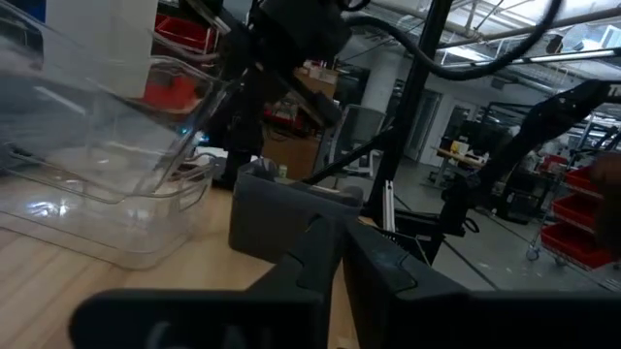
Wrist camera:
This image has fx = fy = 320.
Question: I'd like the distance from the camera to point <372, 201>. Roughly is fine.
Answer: 34 inches

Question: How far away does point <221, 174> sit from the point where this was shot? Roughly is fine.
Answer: 29 inches

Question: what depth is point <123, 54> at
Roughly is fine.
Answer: 21 inches

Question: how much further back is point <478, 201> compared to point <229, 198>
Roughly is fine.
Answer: 6 inches

